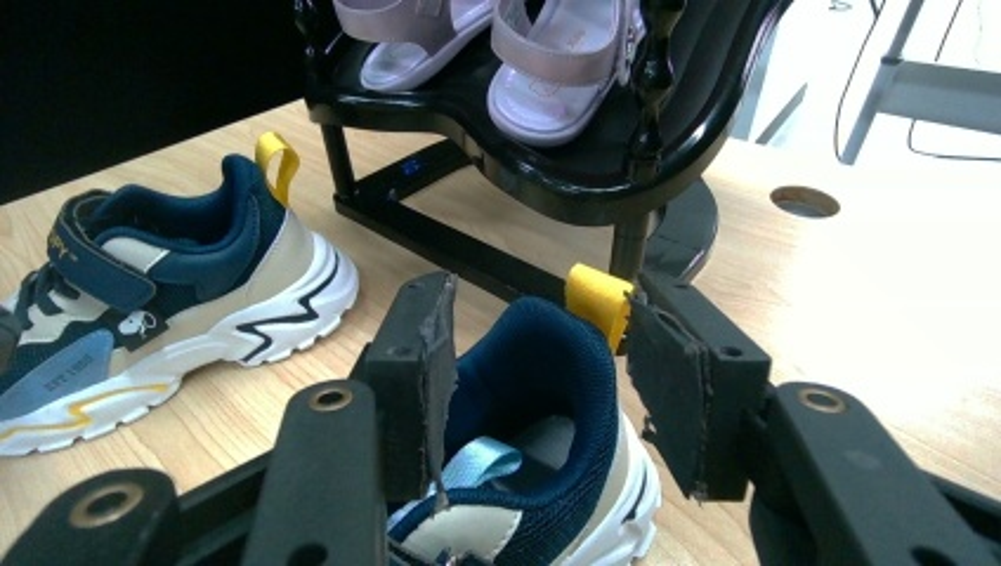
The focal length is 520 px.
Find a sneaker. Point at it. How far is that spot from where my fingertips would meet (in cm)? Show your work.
Where the fingertips would meet: pixel (539, 311), depth ~ 11.2 cm
Sneaker: pixel (182, 284), depth ~ 24.6 cm
Ahead = object depth - fingertip depth = 24.6 - 11.2 = 13.4 cm
Right of the fingertips ~ -16.1 cm
Down from the fingertips ~ -0.5 cm
Total distance = sqrt(ahead**2 + right**2 + down**2) = sqrt(13.4**2 + (-16.1)**2 + (-0.5)**2) = 21.0 cm
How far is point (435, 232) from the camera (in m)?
0.368
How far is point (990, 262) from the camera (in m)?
0.335
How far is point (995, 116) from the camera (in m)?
1.289
